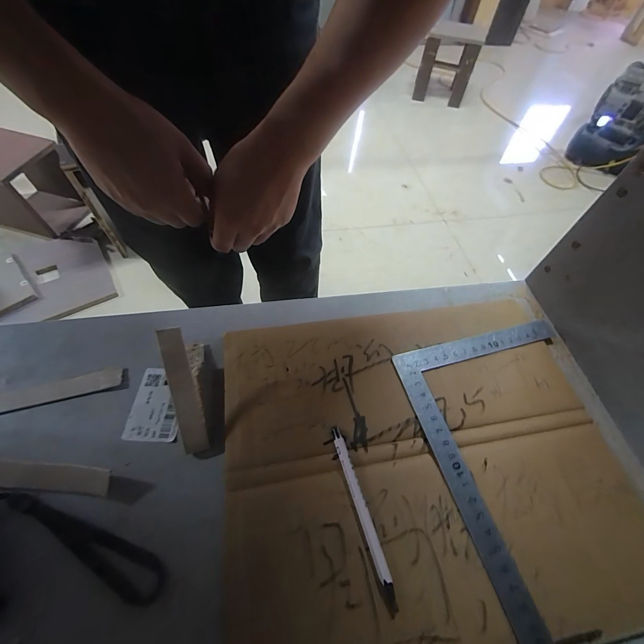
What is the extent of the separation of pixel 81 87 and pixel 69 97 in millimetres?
11

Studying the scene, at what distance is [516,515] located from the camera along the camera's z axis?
225 millimetres

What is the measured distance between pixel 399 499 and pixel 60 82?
0.380 m

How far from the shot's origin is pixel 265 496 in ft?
0.730

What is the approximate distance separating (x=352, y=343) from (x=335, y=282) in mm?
900

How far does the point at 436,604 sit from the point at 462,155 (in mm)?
2562

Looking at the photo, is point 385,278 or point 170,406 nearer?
point 170,406

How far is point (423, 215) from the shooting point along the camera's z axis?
1.397 m

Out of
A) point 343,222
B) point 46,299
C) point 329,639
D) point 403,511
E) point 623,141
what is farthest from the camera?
point 623,141

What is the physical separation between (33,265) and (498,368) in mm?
1429

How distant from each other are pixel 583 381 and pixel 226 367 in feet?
1.062

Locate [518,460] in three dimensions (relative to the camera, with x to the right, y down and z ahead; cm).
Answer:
(15.1, 10.7, 24.4)

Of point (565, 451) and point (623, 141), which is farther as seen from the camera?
point (623, 141)

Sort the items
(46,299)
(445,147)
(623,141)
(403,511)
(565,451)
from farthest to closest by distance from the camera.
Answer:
(445,147)
(623,141)
(46,299)
(565,451)
(403,511)

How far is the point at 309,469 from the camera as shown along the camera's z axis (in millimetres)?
233

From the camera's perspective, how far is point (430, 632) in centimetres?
19.0

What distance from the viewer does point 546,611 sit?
197mm

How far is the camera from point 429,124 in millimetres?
2059

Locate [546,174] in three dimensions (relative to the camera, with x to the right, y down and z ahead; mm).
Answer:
(1139, -749, 1609)

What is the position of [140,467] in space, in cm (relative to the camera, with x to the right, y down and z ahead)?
(-13.3, 10.6, 23.2)

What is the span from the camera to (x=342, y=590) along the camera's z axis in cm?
19.6

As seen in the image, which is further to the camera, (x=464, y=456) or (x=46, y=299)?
(x=46, y=299)

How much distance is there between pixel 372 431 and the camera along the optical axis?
9.89 inches
